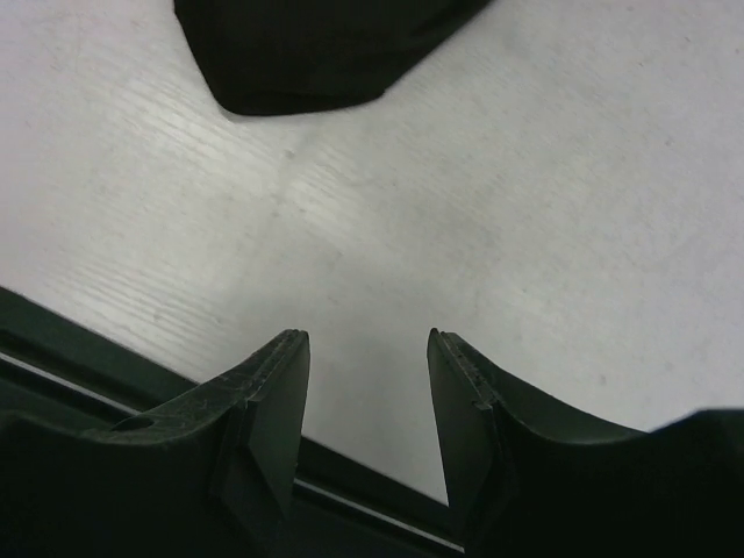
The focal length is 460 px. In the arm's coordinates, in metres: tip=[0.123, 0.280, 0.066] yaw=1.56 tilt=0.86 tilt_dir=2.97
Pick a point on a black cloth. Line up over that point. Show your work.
Black cloth: pixel (272, 57)
Going straight down, the gripper lands at: (337, 314)
Offset right in the image: about -0.030 m
Offset up in the image: about 0.114 m
Image right, in the arm's axes = (cos(yaw), sin(yaw)) = (cos(1.56), sin(1.56)) = (0.011, 1.000)
Image up, in the arm's axes = (-sin(yaw), cos(yaw)) = (-1.000, 0.011)
Move = offset right * image right + offset up * image up = -0.030 * (0.011, 1.000) + 0.114 * (-1.000, 0.011) = (-0.114, -0.029) m
Goal = tip + move = (0.123, 0.280) + (-0.114, -0.029) = (0.009, 0.251) m
Length of the move = sqrt((-0.114)^2 + (-0.029)^2) = 0.118 m
Lined up already (within 0.02 m)? 0.118 >= 0.02, so no
